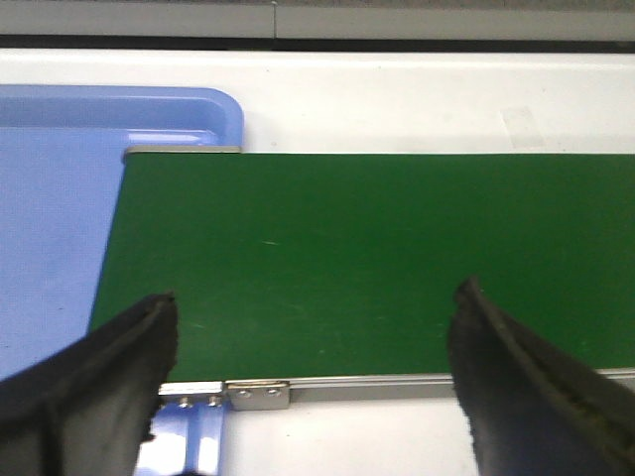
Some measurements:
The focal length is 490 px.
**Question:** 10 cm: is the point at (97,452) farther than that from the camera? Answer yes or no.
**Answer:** no

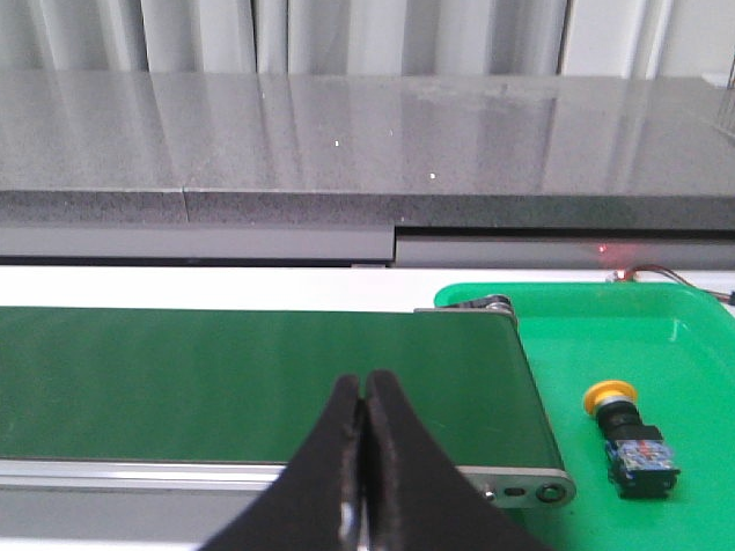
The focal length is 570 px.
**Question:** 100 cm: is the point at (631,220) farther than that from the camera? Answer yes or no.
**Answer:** no

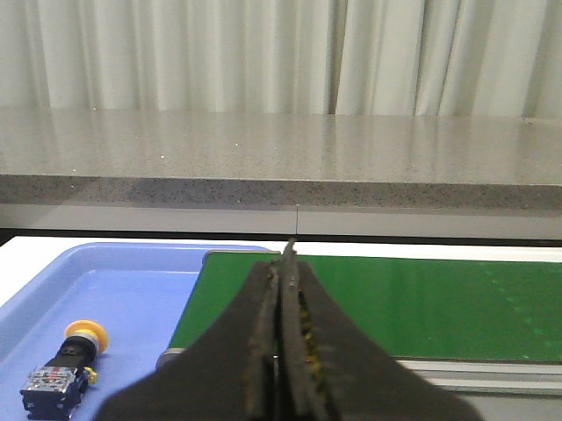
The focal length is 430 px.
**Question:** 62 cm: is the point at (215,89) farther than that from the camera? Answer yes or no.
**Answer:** yes

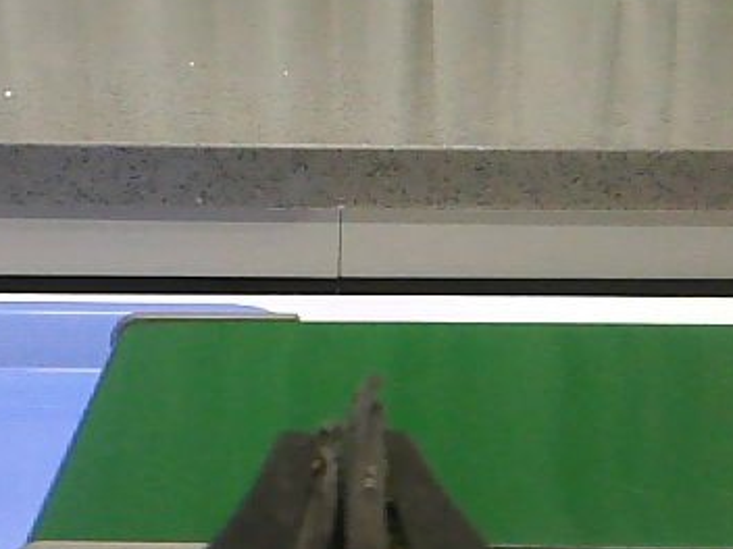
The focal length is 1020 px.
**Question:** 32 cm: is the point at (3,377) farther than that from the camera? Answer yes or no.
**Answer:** yes

